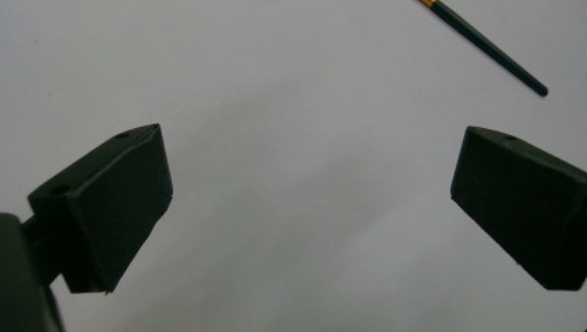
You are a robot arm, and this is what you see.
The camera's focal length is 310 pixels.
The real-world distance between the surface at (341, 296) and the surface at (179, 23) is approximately 8.4 in.
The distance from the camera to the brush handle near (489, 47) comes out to 9.0 in.
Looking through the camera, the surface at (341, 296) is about 5.8 in away.
